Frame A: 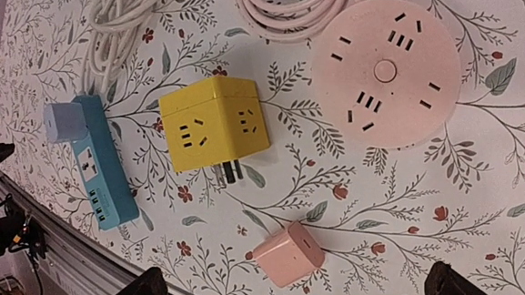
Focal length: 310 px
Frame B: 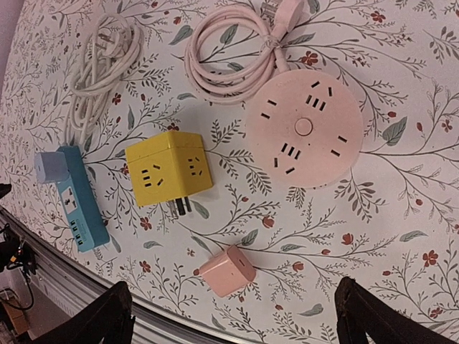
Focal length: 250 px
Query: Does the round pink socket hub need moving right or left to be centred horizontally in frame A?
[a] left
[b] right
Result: a
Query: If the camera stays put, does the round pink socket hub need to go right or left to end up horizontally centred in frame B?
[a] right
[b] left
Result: b
